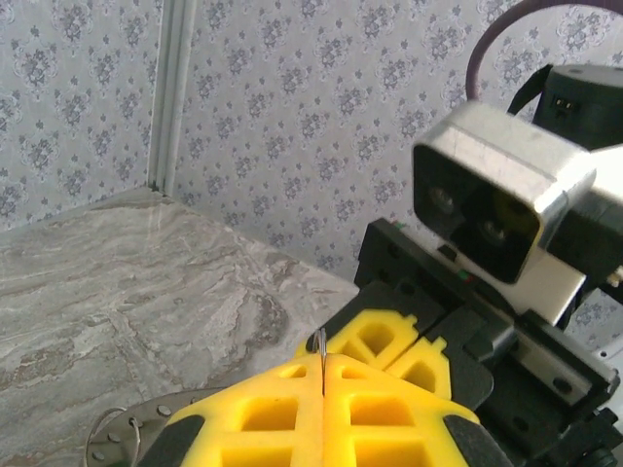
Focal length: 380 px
Q1. How far does point 549,357 lie from the point of view of this shot?
A1. roughly 13.0 centimetres

Q2. Which sits in front relative to the camera, point 54,427 or point 279,104?
A2. point 54,427

Q3. Is point 450,223 or is point 271,258 the farther one from the camera?
A3. point 271,258

